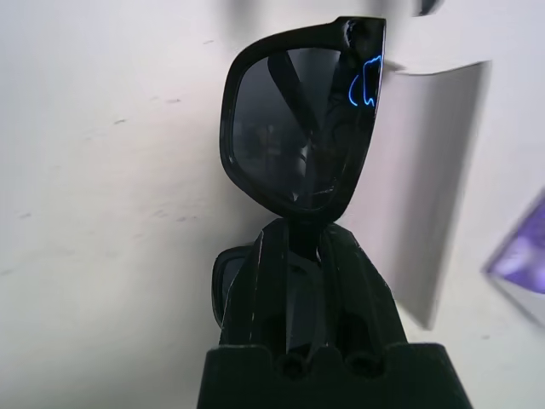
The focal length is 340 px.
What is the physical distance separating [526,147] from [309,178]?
244 mm

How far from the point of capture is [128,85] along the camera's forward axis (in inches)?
6.92

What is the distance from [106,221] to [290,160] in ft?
0.402

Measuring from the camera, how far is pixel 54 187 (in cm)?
17.6

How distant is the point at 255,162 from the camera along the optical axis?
0.122 metres

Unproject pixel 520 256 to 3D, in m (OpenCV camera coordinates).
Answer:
(0.196, 0.045, 0.266)

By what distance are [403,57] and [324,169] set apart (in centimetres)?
14.7

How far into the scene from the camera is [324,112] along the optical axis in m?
0.113

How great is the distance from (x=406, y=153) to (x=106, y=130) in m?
0.188

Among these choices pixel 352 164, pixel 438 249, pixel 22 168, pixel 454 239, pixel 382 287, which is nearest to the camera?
pixel 382 287

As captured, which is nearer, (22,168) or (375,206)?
(22,168)

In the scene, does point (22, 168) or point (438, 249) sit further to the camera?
point (438, 249)

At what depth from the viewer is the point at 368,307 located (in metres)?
0.082

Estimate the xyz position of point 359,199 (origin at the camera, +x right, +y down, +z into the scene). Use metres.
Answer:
(0.061, 0.000, 0.231)

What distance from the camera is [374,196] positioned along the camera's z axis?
23.5cm

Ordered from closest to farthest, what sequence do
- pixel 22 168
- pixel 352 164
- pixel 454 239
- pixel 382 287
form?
pixel 382 287 < pixel 352 164 < pixel 22 168 < pixel 454 239

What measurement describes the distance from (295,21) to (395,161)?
11.1cm

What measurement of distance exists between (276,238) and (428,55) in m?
0.186

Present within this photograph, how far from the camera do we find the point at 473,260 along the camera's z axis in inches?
11.13

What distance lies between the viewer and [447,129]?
0.683ft

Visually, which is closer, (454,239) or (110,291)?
(110,291)

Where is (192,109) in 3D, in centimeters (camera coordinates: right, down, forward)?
(-4.3, -5.0, 18.8)

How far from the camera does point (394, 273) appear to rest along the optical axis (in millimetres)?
257
